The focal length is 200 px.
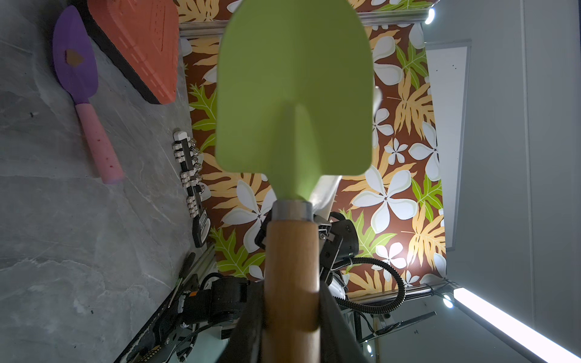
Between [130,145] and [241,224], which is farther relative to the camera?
[241,224]

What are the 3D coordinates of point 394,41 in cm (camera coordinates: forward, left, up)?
(82.3, -42.8, 52.4)

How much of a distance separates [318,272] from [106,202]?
353 millimetres

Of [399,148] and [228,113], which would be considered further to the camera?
[399,148]

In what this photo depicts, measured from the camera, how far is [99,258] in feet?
0.907

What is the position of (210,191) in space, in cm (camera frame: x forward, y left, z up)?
(76.3, 29.6, -4.2)

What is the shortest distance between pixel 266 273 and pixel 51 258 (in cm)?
28.6

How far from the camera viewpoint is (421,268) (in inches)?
33.39

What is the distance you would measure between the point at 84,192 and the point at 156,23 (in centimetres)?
32.9

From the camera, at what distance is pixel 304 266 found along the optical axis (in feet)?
0.252

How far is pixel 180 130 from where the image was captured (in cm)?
58.7

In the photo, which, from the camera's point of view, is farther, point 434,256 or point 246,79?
point 434,256

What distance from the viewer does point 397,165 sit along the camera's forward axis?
82.1 cm

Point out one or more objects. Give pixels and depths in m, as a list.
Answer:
- purple trowel (75, 56): 0.269 m

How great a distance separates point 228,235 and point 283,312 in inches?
29.69

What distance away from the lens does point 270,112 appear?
3.72 inches

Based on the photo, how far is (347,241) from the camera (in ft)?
1.053

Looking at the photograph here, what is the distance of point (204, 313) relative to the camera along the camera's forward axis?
1.459ft
